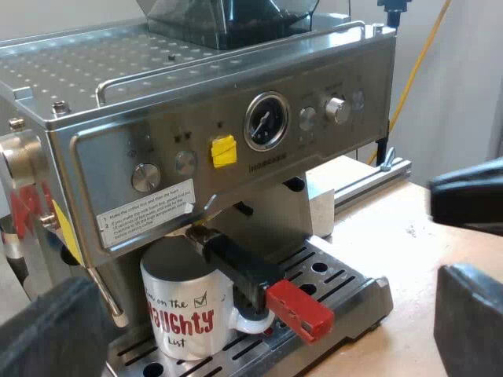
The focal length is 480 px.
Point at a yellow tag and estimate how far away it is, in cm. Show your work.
Location: (224, 151)
Opposite edges: (223, 136), (223, 166)
Size in the image = 166 - 136 = 30 px
Physical size ≈ 2.1 cm
Depth = focal length * physical size / size in the image = 480 * 2.1 / 30 = 33.6 cm
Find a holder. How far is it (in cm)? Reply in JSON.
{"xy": [244, 266], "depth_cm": 34.2}
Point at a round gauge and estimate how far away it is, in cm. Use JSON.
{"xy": [267, 120], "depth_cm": 36.2}
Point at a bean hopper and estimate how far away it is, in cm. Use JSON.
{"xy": [228, 20], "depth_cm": 38.4}
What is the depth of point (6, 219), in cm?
61.6
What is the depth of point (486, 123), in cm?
126.9
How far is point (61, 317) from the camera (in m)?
0.098
